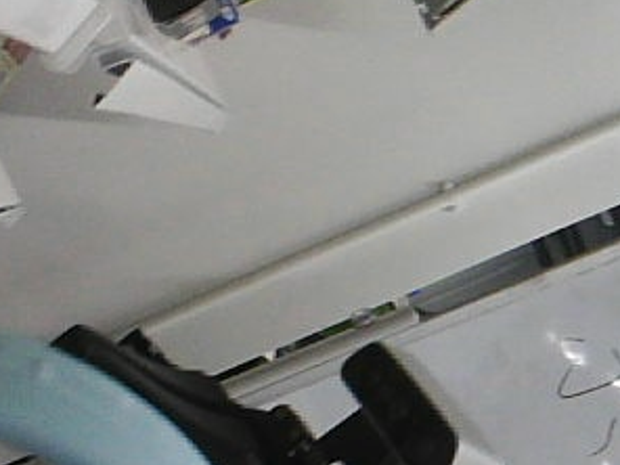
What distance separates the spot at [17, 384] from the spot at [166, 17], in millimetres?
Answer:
555 mm
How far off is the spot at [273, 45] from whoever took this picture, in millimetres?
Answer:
1396 mm
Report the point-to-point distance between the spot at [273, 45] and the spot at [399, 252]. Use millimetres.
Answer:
327 mm
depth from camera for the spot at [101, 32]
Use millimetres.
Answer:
434 mm
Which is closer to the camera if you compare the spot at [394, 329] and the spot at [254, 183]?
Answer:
the spot at [394, 329]
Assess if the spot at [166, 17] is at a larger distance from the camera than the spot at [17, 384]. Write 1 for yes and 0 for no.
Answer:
1
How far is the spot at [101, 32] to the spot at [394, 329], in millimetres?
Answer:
753 mm
